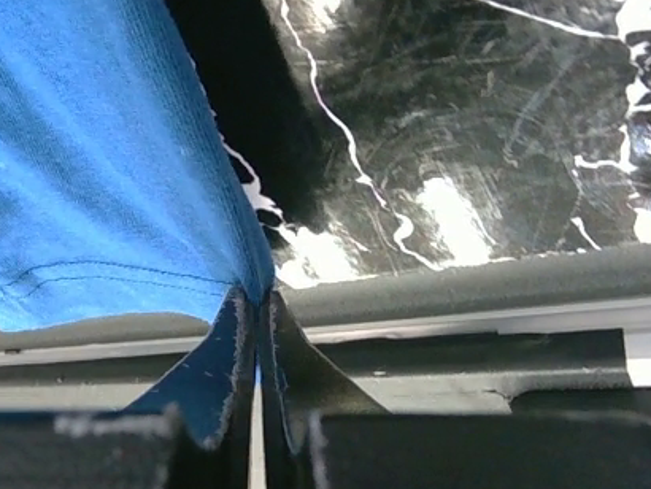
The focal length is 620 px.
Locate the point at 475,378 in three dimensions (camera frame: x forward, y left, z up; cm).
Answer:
(18.6, -4.3, -3.9)

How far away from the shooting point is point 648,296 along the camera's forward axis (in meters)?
0.17

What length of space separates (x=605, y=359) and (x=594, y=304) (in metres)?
0.01

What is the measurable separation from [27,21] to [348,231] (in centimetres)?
8.4

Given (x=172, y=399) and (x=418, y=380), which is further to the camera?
(x=418, y=380)

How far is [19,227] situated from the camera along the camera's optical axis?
0.17m

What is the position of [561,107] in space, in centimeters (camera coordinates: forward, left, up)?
(11.3, -4.1, 2.4)

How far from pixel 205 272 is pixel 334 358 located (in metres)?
0.07

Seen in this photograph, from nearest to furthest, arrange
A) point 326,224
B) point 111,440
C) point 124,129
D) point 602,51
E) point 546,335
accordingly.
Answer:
point 111,440
point 602,51
point 124,129
point 326,224
point 546,335

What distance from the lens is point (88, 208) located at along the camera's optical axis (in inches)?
6.05

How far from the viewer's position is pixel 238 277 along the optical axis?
150 millimetres

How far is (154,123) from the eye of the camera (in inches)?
4.92

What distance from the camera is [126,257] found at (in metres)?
0.17

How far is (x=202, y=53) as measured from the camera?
0.12 metres

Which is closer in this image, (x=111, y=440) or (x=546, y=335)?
(x=111, y=440)

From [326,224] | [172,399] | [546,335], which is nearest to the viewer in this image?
[172,399]

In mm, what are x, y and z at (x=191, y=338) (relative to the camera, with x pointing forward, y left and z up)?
(229, 50, -35)

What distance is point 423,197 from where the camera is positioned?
13.7cm

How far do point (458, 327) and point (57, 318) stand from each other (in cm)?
12.6

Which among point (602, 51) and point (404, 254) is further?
point (404, 254)

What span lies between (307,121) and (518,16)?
4.5 centimetres

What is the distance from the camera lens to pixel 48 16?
0.374ft
